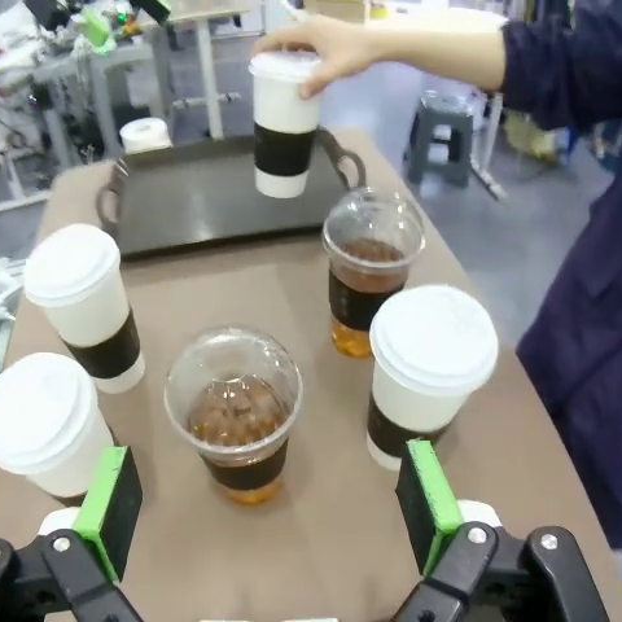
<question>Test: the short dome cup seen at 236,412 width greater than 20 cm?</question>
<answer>no</answer>
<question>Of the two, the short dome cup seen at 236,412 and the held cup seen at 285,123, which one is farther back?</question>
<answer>the held cup</answer>
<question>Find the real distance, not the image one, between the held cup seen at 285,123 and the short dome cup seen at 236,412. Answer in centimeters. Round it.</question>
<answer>34 cm</answer>
